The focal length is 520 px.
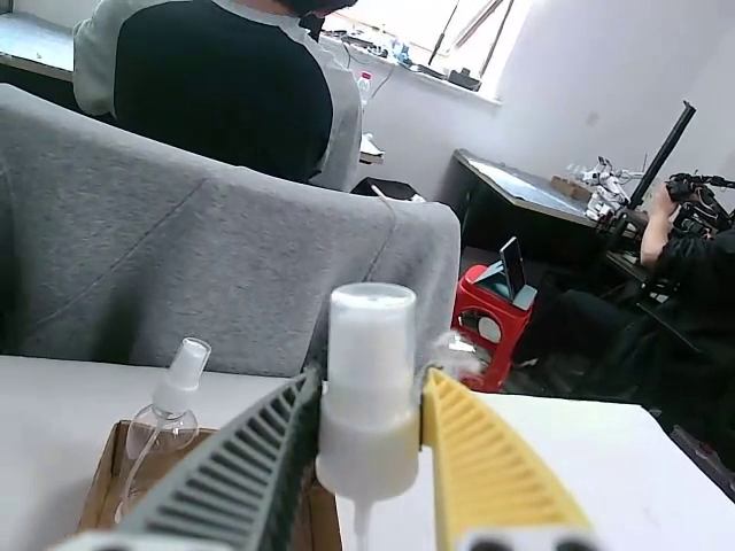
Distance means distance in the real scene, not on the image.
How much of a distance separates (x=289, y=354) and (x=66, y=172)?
0.907ft

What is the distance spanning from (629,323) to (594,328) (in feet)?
0.341

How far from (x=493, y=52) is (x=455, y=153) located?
17.69 inches

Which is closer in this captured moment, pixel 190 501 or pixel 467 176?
pixel 190 501

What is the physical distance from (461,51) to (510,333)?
1335 mm

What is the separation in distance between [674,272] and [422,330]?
3.480 ft

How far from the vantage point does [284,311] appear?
1.802ft

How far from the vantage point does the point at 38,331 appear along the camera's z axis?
1.748ft

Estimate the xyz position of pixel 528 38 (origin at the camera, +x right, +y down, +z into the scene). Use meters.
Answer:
(0.688, -1.030, 2.250)

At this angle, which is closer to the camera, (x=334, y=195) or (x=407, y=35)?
(x=334, y=195)

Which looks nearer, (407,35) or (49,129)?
(49,129)

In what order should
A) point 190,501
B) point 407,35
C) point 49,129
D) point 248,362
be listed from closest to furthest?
point 190,501
point 49,129
point 248,362
point 407,35

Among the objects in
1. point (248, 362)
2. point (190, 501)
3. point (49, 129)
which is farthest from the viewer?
point (248, 362)

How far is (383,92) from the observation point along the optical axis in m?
2.210

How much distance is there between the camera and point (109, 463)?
37.8 centimetres

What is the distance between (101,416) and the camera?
451 millimetres

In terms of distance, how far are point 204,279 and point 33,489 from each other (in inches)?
8.72

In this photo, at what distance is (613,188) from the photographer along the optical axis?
206.1 centimetres

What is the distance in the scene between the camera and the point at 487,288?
5.150ft

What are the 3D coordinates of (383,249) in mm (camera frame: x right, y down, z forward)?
(15, -30, 572)

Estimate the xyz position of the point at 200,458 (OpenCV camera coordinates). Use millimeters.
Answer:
(-30, 33, 94)

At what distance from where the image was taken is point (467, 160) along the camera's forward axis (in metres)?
2.266

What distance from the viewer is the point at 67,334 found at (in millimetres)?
535
